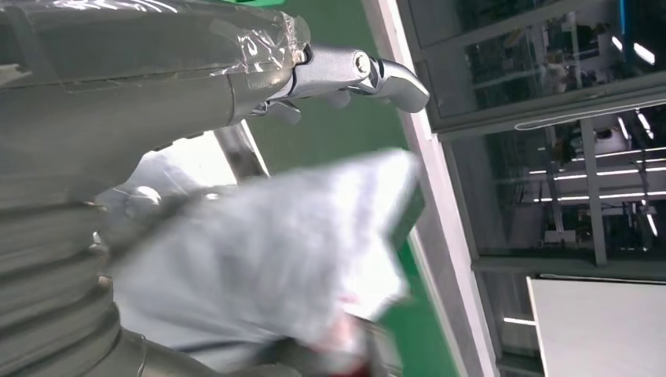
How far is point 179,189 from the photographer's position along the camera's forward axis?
0.24 meters

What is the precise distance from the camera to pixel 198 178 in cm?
25.6
